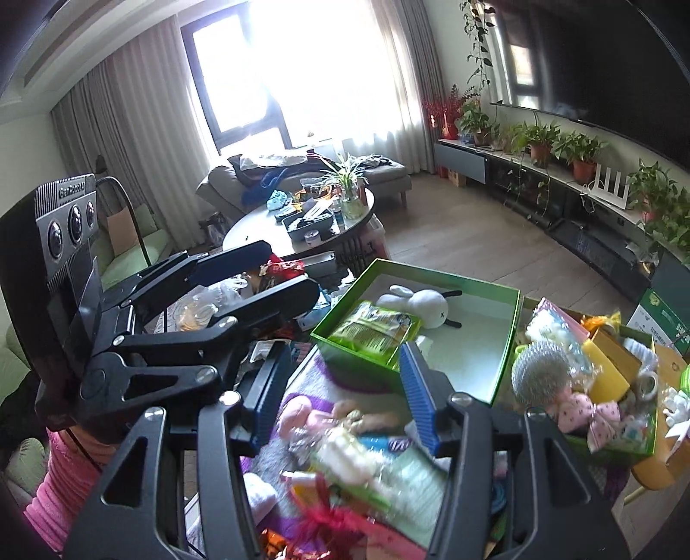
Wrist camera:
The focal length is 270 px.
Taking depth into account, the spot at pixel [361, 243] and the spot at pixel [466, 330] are 74.9 cm apart.
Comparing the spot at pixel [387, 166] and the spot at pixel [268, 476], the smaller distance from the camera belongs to the spot at pixel [268, 476].
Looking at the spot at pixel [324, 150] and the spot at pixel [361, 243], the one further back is the spot at pixel [324, 150].
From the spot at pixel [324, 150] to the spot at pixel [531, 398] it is 243.0 cm.
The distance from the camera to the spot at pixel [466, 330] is 40.2 cm.
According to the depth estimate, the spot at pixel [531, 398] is 22.6 cm from the camera.
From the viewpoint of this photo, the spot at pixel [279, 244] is 103.3 cm away.
